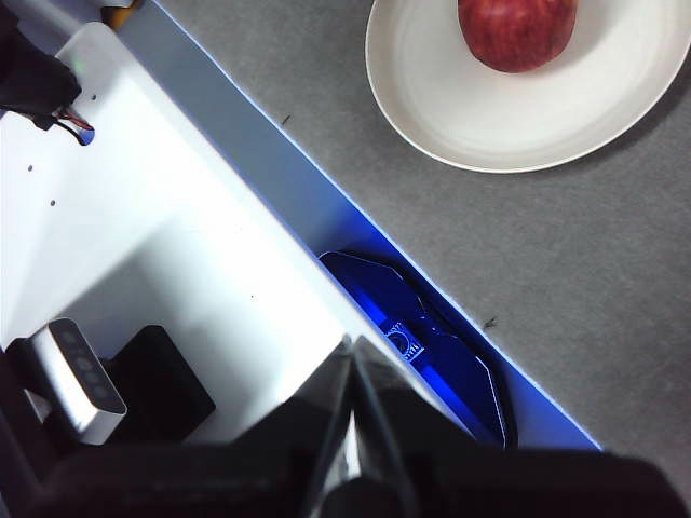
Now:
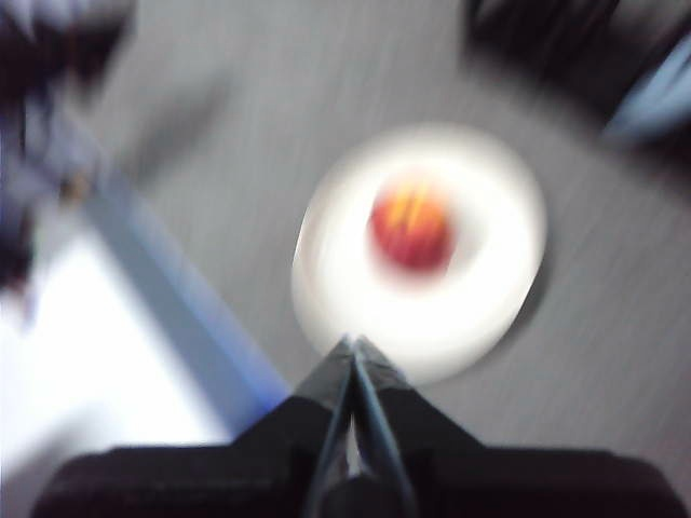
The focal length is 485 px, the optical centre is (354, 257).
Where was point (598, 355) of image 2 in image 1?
out of view
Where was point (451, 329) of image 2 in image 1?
[566, 132]
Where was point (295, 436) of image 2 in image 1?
on the gripper
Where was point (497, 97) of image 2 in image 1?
out of view
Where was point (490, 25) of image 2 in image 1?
out of view
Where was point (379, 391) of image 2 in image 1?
on the gripper
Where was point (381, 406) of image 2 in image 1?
on the gripper
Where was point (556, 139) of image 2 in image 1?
out of view
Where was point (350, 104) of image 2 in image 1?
out of view
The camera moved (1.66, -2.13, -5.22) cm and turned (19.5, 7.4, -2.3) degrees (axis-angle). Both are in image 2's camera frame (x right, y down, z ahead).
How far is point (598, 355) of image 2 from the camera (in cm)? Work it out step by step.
Match in image 1: out of view, so can't triangulate
Depth ≈ 35.9 cm
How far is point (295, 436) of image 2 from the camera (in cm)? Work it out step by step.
Match in image 1: it moves with the camera, so can't triangulate
Depth ≈ 8.0 cm
